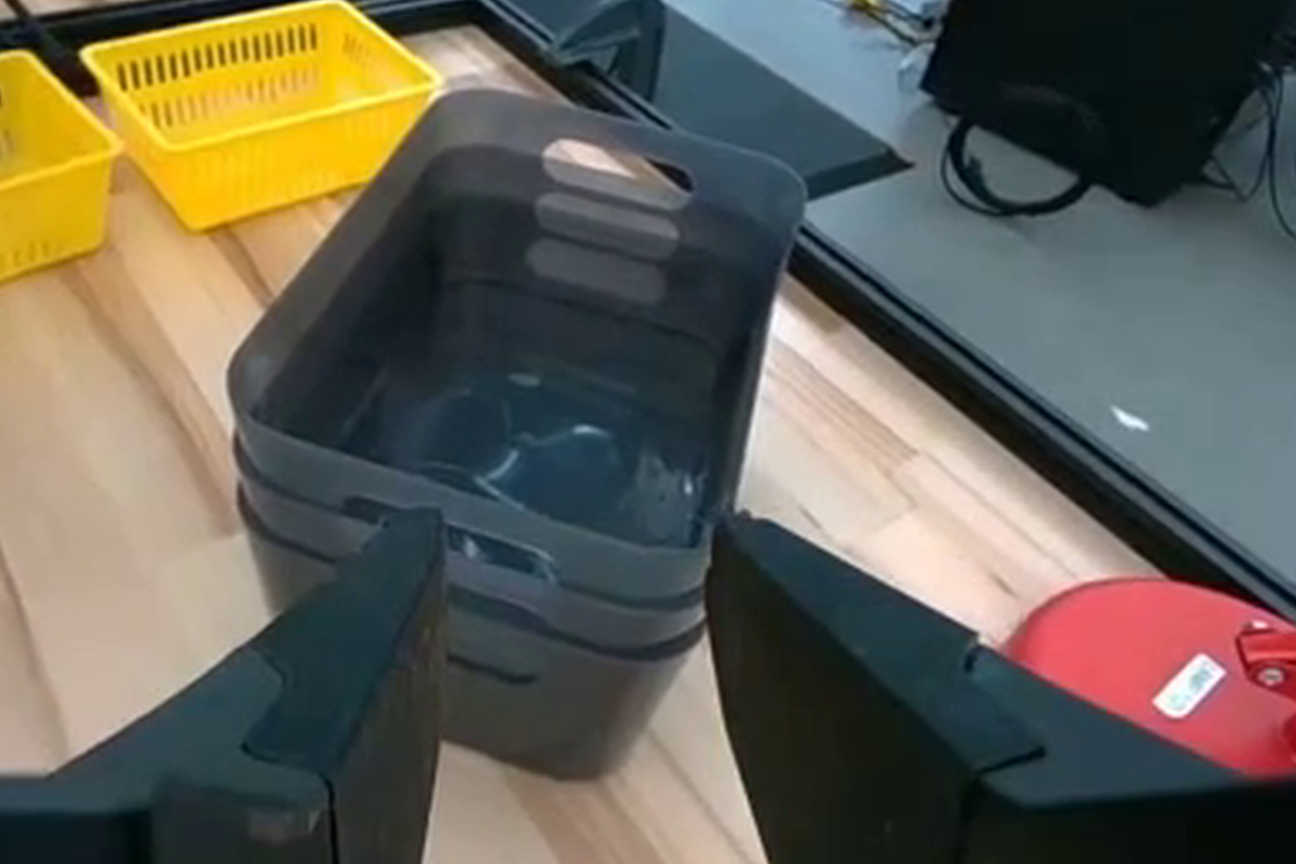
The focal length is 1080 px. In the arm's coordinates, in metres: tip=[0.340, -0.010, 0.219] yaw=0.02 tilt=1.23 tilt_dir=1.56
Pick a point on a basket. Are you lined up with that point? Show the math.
Basket: pixel (240, 161)
Spot straight below the gripper: below the image
Gap right in the image: about -0.118 m
Gap up in the image: about 0.388 m
Image right, in the arm's axes = (cos(yaw), sin(yaw)) = (cos(0.02), sin(0.02)) = (1.000, 0.020)
Image up, in the arm's axes = (-sin(yaw), cos(yaw)) = (-0.020, 1.000)
Move = gap right * image right + gap up * image up = -0.118 * (1.000, 0.020) + 0.388 * (-0.020, 1.000) = (-0.126, 0.386) m
New position = tip + move = (0.340, -0.010) + (-0.126, 0.386) = (0.214, 0.376) m
Distance to move = sqrt((-0.126)^2 + 0.386^2) = 0.406 m
Lined up (within 0.02 m)? 0.406 >= 0.02, so no
